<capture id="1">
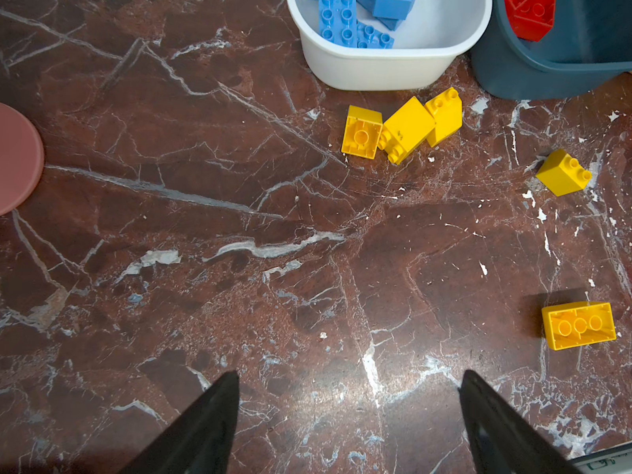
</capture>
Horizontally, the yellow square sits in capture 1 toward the right.
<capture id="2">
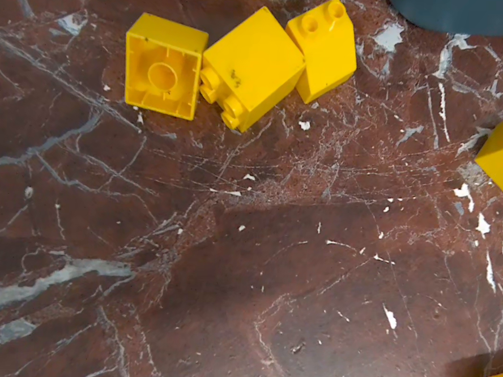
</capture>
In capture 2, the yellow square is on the left.
